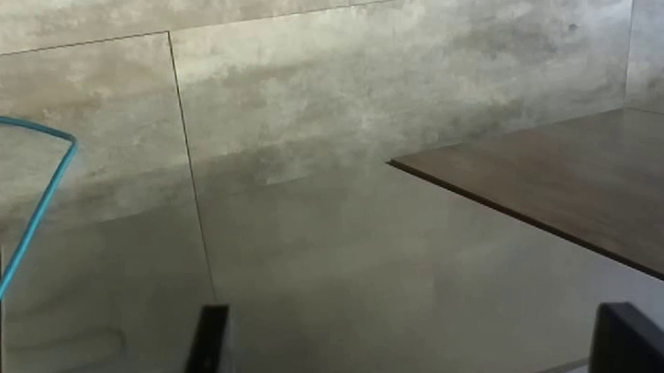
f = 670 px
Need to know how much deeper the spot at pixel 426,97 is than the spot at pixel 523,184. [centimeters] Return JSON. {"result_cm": 27.6}
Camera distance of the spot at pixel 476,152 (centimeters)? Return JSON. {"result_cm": 102.5}
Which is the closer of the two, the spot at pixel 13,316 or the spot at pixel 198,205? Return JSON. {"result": "spot at pixel 13,316"}
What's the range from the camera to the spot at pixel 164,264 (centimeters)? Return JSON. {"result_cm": 75.4}
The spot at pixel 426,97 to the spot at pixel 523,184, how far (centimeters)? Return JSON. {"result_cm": 32.3}
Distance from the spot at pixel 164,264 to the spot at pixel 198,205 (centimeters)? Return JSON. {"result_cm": 19.3}
